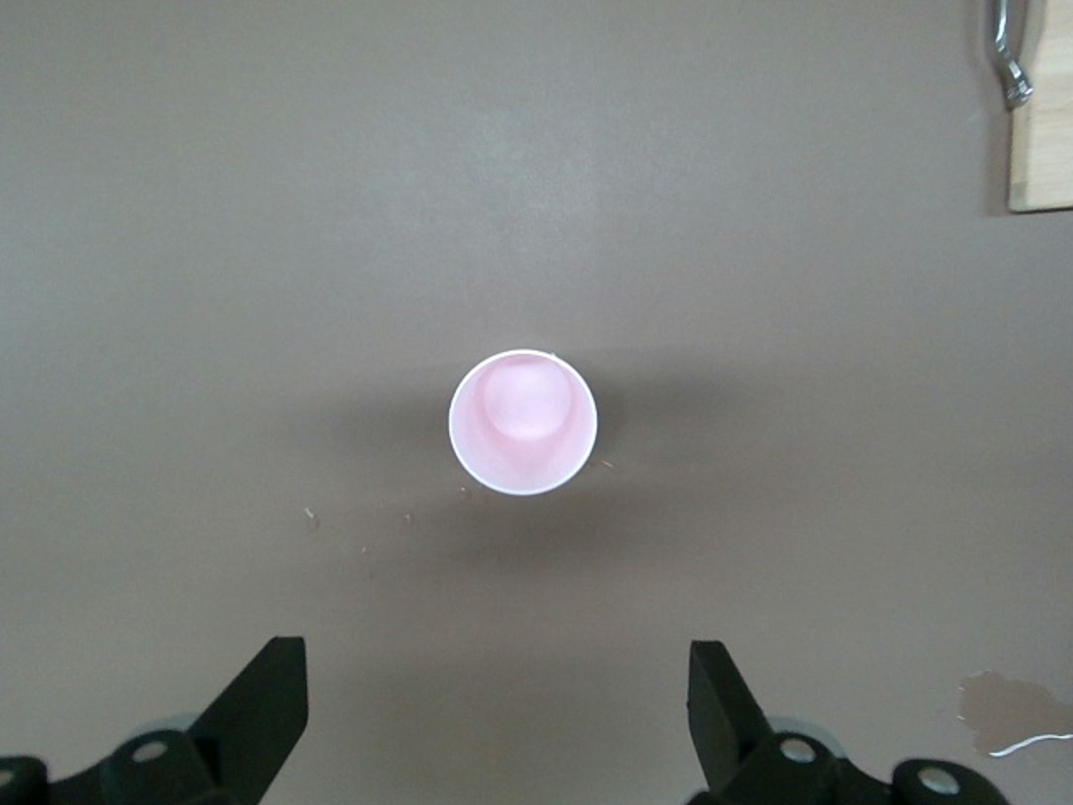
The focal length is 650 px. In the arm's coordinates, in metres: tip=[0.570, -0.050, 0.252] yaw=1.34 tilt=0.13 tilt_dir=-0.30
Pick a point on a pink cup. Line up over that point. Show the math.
Pink cup: pixel (523, 406)
Where the gripper would land: (528, 422)
Error right in the picture ≈ -0.002 m
Error up in the picture ≈ 0.010 m
Picture right, in the arm's axes = (cos(yaw), sin(yaw)) = (cos(1.34), sin(1.34)) = (0.229, 0.973)
Picture up, in the arm's axes = (-sin(yaw), cos(yaw)) = (-0.973, 0.229)
Move = error right × picture right + error up × picture up = -0.002 × (0.229, 0.973) + 0.010 × (-0.973, 0.229) = (-0.010, 0.000) m
Goal = tip + move = (0.570, -0.050) + (-0.010, 0.000) = (0.560, -0.050) m
Length of the move = √((-0.010)² + 0.000²) = 0.010 m
Lined up to begin with (within 0.02 m)? 0.010 < 0.02, so yes
